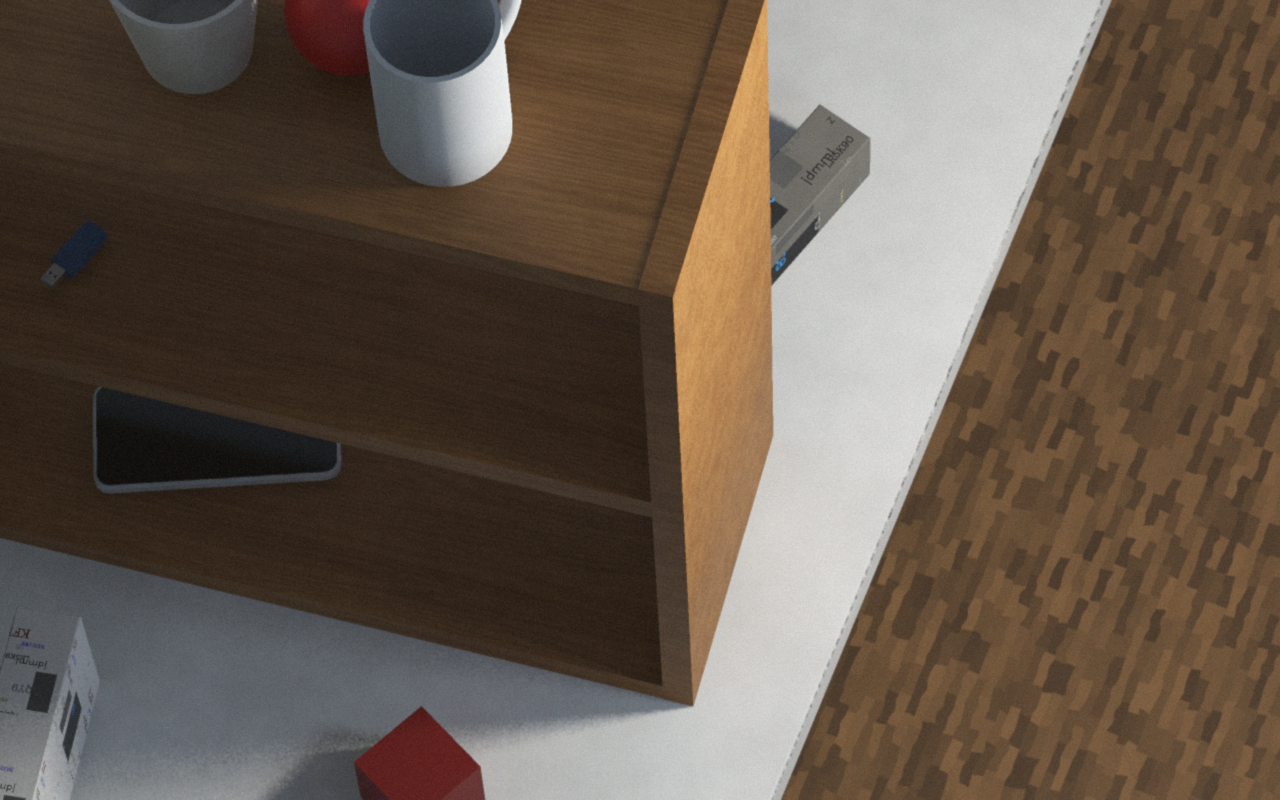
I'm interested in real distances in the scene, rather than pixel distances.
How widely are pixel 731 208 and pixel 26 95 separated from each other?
1.183 feet

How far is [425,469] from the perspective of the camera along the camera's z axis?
10.021 ft

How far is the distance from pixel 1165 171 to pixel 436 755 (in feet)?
4.253

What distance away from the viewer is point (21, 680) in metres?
2.922

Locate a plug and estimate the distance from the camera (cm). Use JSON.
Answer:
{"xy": [74, 254], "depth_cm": 284.1}

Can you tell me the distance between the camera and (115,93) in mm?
2621

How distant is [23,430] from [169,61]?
0.540m

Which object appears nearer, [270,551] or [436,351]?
[436,351]

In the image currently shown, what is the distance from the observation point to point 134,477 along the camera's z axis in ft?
10.000

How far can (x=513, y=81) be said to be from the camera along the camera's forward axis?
2.617 metres

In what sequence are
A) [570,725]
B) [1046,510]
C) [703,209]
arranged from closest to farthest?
1. [703,209]
2. [570,725]
3. [1046,510]

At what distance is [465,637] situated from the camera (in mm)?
3005

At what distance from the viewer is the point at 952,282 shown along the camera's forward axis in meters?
3.119

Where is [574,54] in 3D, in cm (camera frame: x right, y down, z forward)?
(-3.2, -17.1, 262.3)

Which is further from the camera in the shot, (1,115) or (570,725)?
(570,725)

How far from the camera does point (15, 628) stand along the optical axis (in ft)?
9.634

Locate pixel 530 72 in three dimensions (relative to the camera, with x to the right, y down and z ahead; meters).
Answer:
(-0.054, -0.162, 2.619)

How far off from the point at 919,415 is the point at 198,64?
64.8cm
